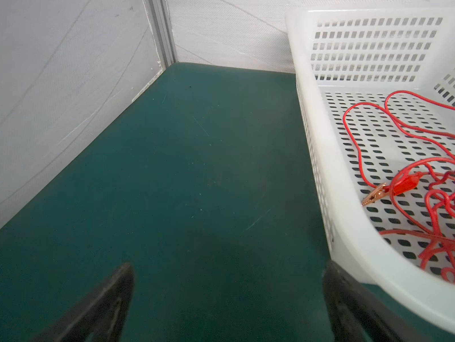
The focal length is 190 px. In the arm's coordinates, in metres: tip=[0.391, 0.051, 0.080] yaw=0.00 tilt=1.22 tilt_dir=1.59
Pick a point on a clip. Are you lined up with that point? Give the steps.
Clip: pixel (377, 194)
Going straight down, the gripper lands at: (229, 304)
Error right in the picture ≈ 0.145 m
Error up in the picture ≈ 0.078 m
Picture right, in the arm's axes = (cos(yaw), sin(yaw)) = (cos(0.00), sin(0.00)) = (1.000, 0.000)
Picture up, in the arm's axes = (-sin(yaw), cos(yaw)) = (0.000, 1.000)
Move = error right · picture right + error up · picture up = 0.145 · (1.000, 0.000) + 0.078 · (0.000, 1.000) = (0.145, 0.078) m
Goal = tip + move = (0.391, 0.051) + (0.145, 0.078) = (0.536, 0.129) m
Length of the move = √(0.145² + 0.078²) = 0.165 m
Lined up (within 0.02 m)? 0.165 ≥ 0.02, so no
